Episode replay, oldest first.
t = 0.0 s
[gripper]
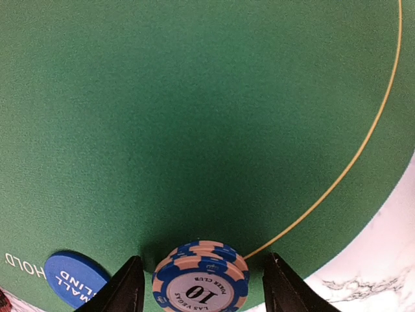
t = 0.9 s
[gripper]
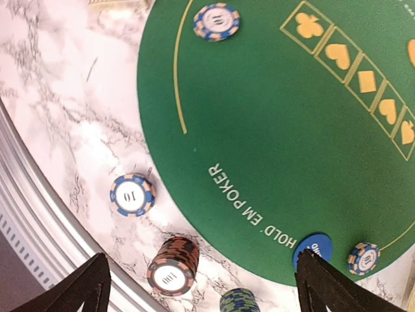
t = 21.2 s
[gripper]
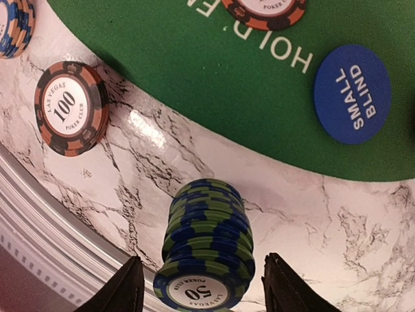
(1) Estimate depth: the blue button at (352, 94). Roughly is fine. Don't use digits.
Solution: Eighty-seven millimetres.
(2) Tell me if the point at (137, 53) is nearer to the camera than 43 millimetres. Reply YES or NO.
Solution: NO.
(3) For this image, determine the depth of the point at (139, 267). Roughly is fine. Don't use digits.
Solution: Eighty-nine millimetres.
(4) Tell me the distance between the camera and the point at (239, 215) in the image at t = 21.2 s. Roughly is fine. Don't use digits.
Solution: Ninety millimetres.
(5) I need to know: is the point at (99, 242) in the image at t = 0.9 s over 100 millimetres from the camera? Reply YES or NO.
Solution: YES.
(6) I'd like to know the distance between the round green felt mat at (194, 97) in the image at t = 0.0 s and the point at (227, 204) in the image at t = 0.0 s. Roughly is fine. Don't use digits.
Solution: Forty-four millimetres.
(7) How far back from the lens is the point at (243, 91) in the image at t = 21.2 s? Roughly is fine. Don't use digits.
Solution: Ninety-four millimetres.
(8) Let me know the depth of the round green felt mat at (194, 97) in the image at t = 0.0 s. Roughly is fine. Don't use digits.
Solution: Eighty millimetres.
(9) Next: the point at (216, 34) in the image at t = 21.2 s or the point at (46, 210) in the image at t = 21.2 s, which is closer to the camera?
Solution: The point at (216, 34) in the image at t = 21.2 s.
